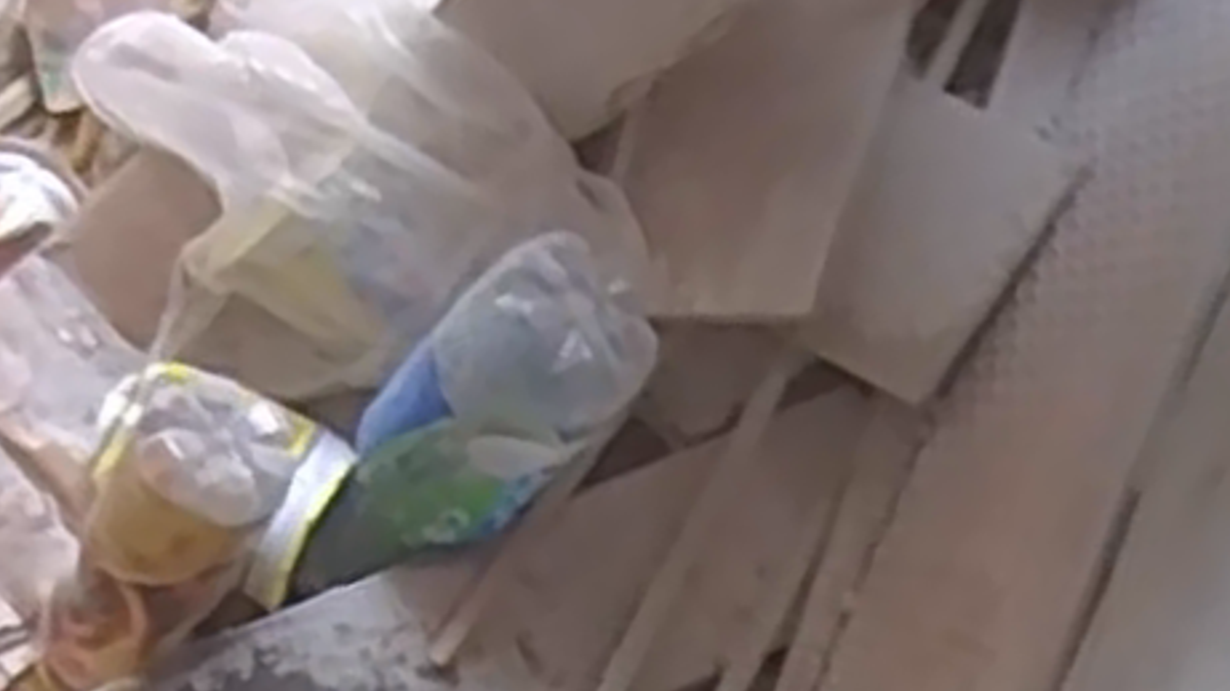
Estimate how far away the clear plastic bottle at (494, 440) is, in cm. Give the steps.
Edges: (606, 268), (293, 601)
Real size ~ 15.1 cm
Apparent size = sqrt((606 - 293)**2 + (601 - 268)**2) = 457 px
Focal length ~ 1960 px
Distance = focal length * real size / apparent size = 1960 * 15.1 / 457 = 64.8 cm
